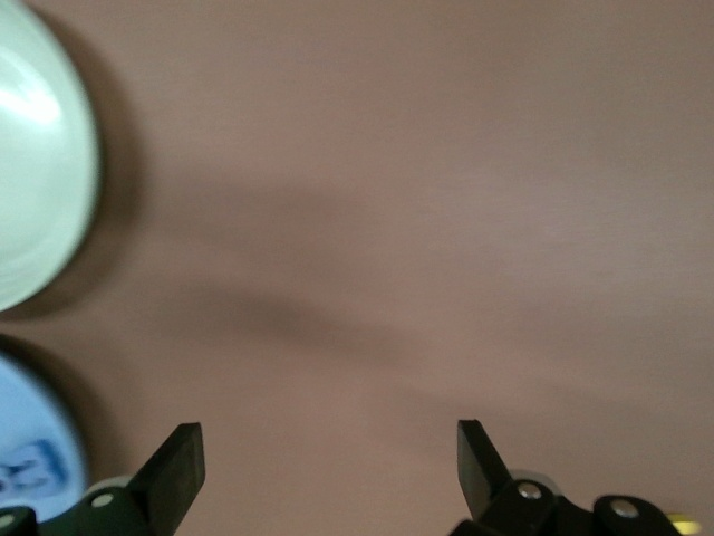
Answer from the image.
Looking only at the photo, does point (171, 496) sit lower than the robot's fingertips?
Yes.
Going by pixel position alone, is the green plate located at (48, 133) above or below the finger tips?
Above.
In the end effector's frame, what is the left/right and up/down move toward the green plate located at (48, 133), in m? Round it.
Left 0.17 m and up 0.13 m.
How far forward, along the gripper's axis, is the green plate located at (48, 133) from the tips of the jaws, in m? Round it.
Approximately 0.11 m.
